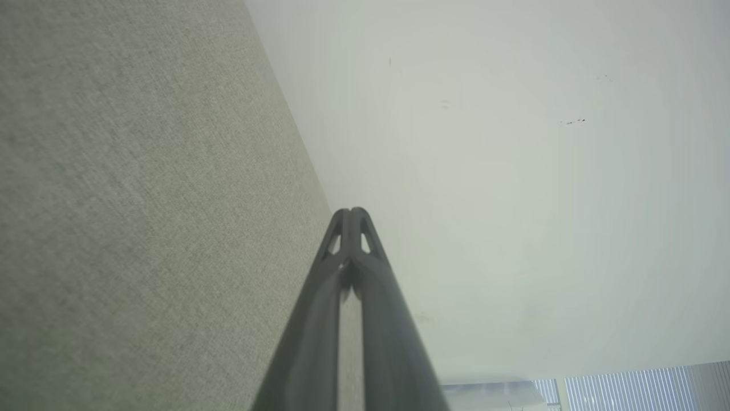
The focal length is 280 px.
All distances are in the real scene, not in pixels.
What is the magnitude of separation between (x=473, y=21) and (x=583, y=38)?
0.666 feet

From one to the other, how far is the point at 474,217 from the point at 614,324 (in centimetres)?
64.2

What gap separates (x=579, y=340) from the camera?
92.5 centimetres

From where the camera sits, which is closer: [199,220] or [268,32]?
[199,220]

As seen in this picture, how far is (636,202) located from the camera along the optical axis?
65.7 centimetres

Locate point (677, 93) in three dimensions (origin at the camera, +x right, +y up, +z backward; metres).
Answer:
(0.620, 0.207, -0.521)

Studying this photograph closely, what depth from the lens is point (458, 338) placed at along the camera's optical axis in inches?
40.27

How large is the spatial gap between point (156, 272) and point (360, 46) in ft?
1.667

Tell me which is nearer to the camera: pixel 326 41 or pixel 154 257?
pixel 154 257

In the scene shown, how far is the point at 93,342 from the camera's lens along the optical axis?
0.392 ft

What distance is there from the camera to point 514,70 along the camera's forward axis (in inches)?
20.62

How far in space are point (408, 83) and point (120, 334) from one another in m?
0.554

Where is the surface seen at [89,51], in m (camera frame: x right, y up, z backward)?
(-0.139, 0.074, -0.131)

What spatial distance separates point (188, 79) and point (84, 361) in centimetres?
17.4

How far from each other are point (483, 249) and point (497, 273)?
0.108 metres

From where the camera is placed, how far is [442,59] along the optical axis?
1.719ft

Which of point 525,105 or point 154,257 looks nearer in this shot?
point 154,257

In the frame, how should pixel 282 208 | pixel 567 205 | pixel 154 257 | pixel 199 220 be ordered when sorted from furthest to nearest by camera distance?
pixel 567 205 > pixel 282 208 > pixel 199 220 > pixel 154 257

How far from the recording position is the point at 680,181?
619 mm

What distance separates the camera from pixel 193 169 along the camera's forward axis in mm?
184

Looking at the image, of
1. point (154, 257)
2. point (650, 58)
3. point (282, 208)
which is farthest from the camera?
point (650, 58)

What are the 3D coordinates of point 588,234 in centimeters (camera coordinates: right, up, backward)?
(58.1, -9.8, -71.8)

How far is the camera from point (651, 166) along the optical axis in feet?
1.985
